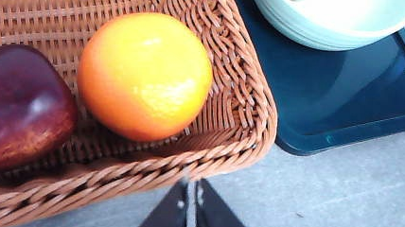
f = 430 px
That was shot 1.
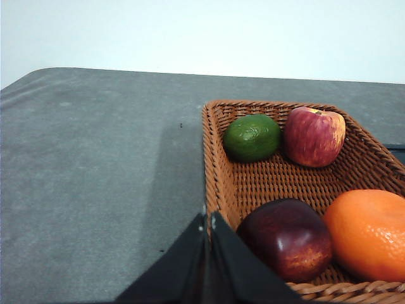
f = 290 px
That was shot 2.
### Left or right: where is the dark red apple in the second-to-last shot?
Left.

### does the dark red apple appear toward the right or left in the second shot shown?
Right.

